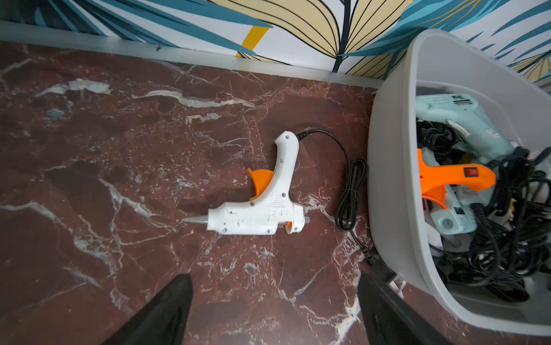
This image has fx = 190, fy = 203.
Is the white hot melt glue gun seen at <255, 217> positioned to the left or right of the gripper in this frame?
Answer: Left, no doubt.
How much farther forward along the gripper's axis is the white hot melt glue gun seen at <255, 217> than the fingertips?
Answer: I'd say 3.7in.
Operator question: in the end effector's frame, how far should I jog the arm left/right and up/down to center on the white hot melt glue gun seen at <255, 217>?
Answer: It's 0.8in left and 1.6in down in the gripper's frame.
